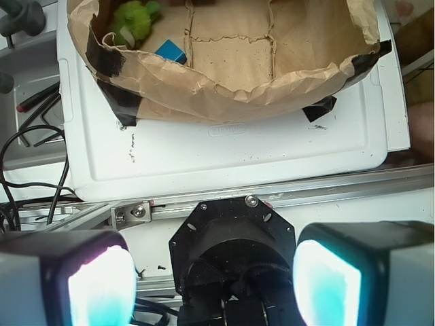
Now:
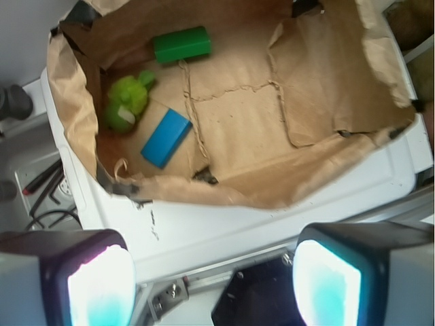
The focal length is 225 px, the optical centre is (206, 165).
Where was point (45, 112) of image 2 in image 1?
[55, 30]
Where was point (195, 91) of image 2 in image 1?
[195, 31]
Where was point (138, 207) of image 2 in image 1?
[122, 128]
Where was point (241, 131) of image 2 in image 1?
[231, 76]
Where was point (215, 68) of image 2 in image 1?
[218, 15]
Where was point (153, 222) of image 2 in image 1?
[132, 145]
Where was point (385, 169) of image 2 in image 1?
[358, 137]
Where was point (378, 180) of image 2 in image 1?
[349, 146]
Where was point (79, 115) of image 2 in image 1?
[85, 2]
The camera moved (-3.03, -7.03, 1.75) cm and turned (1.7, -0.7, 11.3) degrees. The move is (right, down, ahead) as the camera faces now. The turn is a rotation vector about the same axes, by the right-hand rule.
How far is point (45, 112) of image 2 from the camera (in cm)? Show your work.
In image 1: (55, 30)
Lens distortion: too large to triangulate
Estimated depth ≈ 30.9 cm
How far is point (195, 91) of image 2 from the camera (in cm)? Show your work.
In image 1: (195, 31)
Lens distortion: too large to triangulate
Estimated depth ≈ 27.5 cm
